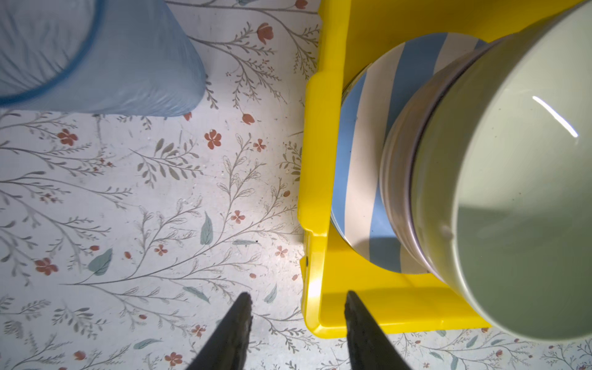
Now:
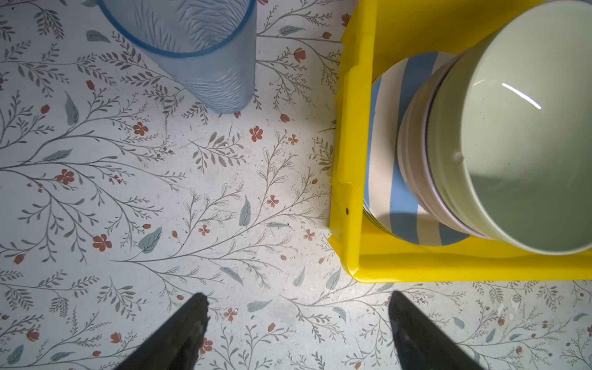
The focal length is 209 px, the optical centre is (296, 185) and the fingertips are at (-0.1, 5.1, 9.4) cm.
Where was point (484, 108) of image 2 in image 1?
[499, 122]
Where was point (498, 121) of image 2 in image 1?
[515, 140]
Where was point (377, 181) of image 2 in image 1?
[356, 203]
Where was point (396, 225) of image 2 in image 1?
[376, 253]
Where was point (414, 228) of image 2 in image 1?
[396, 255]
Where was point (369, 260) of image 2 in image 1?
[333, 317]
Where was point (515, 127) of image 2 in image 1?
[536, 148]
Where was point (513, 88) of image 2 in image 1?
[546, 103]
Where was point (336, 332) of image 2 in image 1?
[311, 343]
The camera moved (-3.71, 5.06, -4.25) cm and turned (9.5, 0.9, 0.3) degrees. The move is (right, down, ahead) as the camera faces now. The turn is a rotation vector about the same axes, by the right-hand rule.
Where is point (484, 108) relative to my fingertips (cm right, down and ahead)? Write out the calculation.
Match in image 1: (499, 122)
Lens distortion: small
With the camera's turn undone = (499, 122) rotated by (-9.5, -0.9, -0.3) degrees = (486, 158)
Shift in y = 158 - 108 = 50 px
Pixels from centre = 158 - 185 = -27 px
Depth = (focal length * move down - pixels from centre * move ahead) / shift = (209 * 5.06 - (-27) * (-4.25)) / 50 = (1057.54 - 114.75) / 50 = 942.79 / 50 = 18.9 cm
Right of the camera ≈ 17.1 cm
Down from the camera ≈ -6.5 cm
From the fingertips = (right, down, depth) - fingertips = (17.1, -6.5, 18.9) - (-0.1, 5.1, 9.4) = (17.2, -11.6, 9.5) cm
Between the fingers? no
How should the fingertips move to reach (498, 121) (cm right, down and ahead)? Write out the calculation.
Match in image 1: (515, 140)
Lens distortion: small
With the camera's turn undone = (515, 140) rotated by (-9.5, -0.9, -0.3) degrees = (504, 175)
Shift in y = 175 - 121 = 54 px
Pixels from centre = 175 - 185 = -10 px
Depth = (focal length * move down - pixels from centre * move ahead) / shift = (209 * 5.06 - (-10) * (-4.25)) / 54 = (1057.54 - 42.5) / 54 = 1015.04 / 54 = 18.8 cm
Right of the camera ≈ 18.3 cm
Down from the camera ≈ -5.4 cm
From the fingertips = (right, down, depth) - fingertips = (18.3, -5.4, 18.8) - (-0.1, 5.1, 9.4) = (18.4, -10.5, 9.4) cm
Between the fingers? no
